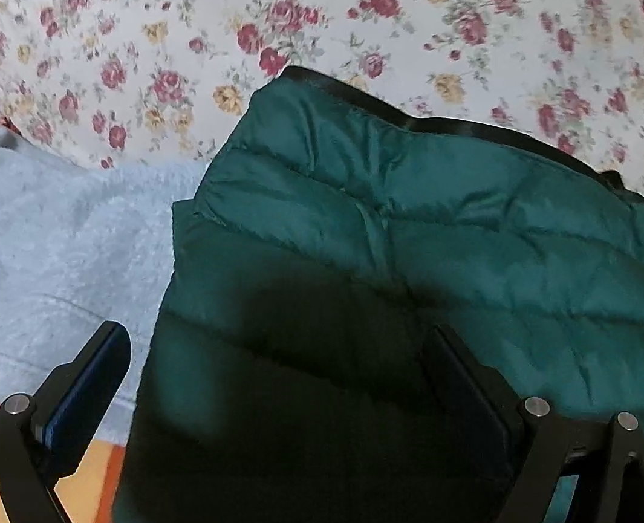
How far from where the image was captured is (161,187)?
0.25m

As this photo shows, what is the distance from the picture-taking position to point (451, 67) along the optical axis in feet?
0.83

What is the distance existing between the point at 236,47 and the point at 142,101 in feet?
0.30

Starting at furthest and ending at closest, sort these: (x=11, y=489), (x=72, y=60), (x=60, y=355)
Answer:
(x=72, y=60)
(x=60, y=355)
(x=11, y=489)

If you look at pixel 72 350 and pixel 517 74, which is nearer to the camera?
pixel 72 350

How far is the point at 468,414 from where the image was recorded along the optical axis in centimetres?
8.4

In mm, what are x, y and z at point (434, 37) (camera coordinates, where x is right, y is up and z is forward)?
(94, 171, 246)

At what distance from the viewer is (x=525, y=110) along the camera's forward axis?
0.843 ft

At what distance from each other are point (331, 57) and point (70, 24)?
0.28 m

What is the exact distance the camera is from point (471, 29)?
242mm

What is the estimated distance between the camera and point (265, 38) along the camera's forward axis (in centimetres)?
25.3

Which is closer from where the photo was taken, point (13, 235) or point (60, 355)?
point (60, 355)

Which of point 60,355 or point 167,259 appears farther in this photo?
point 167,259

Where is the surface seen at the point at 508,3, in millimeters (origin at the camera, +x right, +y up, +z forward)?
(166, 207, 229)

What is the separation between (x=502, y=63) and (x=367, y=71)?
11.6cm

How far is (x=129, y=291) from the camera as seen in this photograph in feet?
0.70

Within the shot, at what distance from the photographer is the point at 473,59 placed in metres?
0.25

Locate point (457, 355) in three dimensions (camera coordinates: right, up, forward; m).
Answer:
(0.038, -0.026, 0.098)

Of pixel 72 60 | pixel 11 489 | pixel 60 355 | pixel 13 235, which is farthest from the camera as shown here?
pixel 72 60

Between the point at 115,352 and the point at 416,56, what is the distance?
0.908 ft

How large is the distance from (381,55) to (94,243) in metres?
0.25

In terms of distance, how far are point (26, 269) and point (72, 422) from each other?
0.743ft

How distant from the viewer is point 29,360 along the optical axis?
150 millimetres
